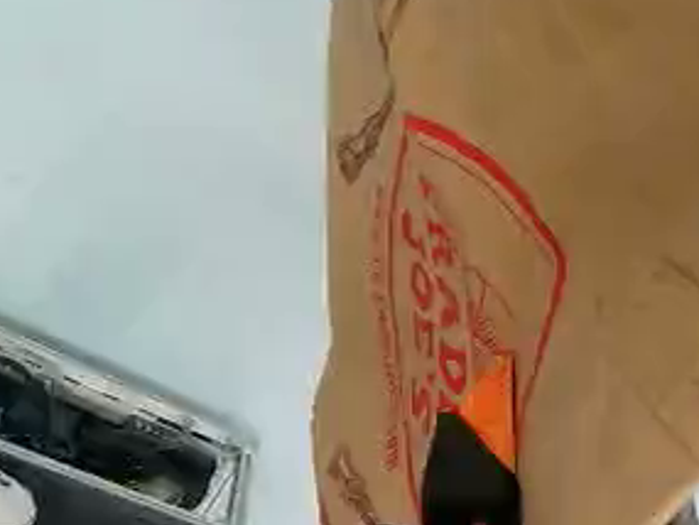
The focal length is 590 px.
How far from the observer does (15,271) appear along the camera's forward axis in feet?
3.21

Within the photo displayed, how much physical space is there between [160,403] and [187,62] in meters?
0.49

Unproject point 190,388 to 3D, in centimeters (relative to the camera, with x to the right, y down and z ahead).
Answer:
(-24.2, 20.6, 102.8)

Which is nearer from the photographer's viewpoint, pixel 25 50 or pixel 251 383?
pixel 25 50

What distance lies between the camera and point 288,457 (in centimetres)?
105.8

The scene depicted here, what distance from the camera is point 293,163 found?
0.96m

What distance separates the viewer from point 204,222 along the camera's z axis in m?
0.97

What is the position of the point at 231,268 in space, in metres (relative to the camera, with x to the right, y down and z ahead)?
(-0.171, 0.014, 0.991)

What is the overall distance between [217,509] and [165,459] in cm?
13.5

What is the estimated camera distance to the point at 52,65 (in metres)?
0.92

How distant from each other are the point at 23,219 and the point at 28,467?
390mm

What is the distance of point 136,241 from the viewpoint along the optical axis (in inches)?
38.42

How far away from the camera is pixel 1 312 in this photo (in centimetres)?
98.9

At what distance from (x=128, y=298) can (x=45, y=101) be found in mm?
283

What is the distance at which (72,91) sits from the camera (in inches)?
36.46
